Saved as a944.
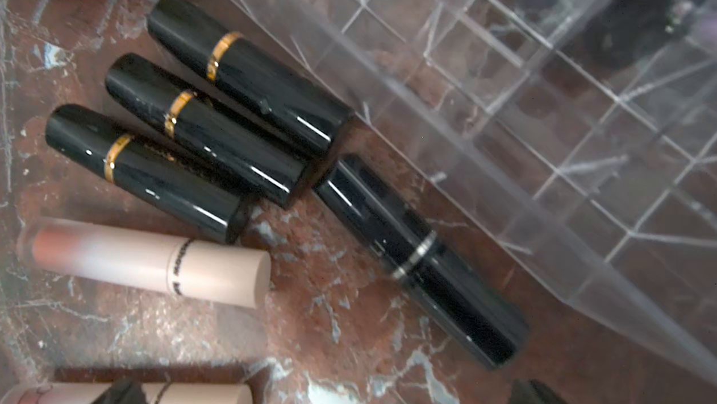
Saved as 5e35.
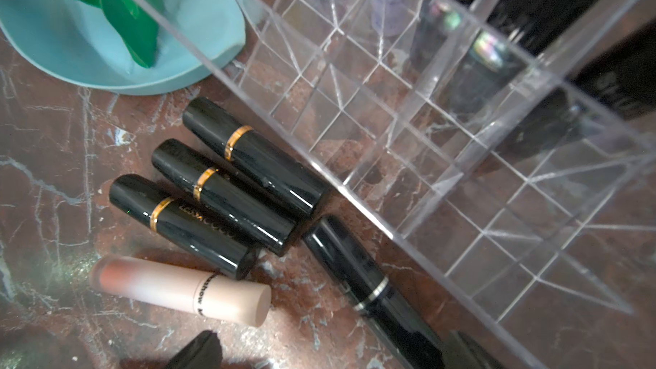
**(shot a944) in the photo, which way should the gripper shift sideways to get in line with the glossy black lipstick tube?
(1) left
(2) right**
2

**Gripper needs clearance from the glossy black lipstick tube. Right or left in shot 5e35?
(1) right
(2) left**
1

